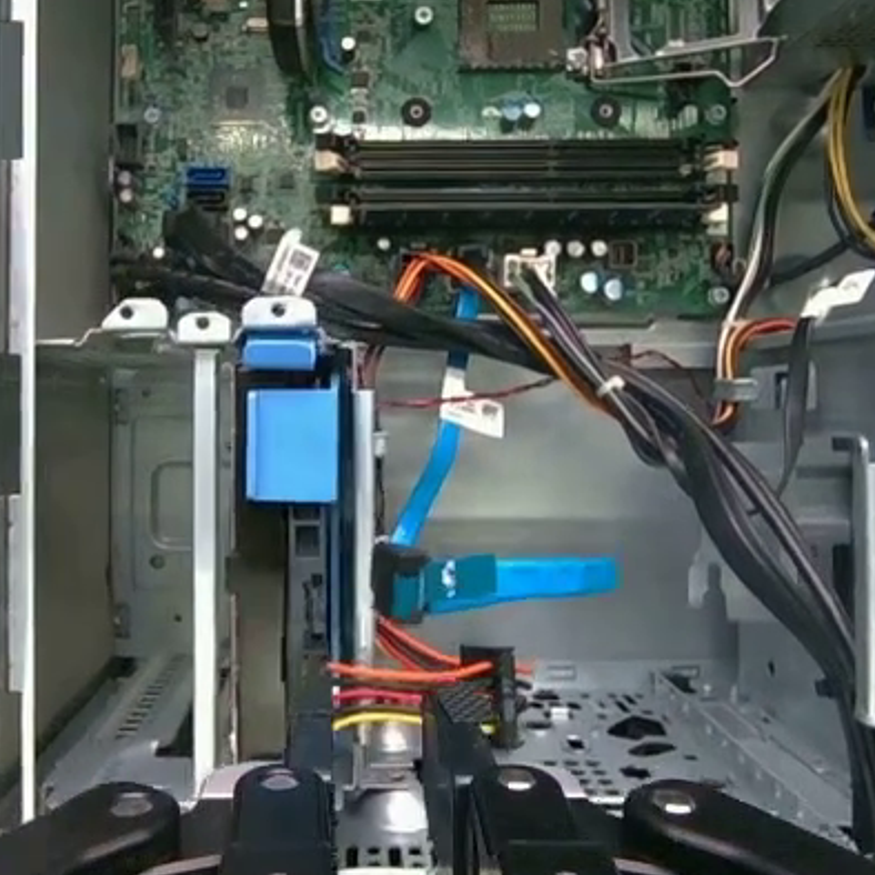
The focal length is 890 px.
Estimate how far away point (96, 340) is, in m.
0.221
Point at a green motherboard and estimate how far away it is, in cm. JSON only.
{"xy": [436, 107], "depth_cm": 35.0}
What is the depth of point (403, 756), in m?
0.222
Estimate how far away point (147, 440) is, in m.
0.365
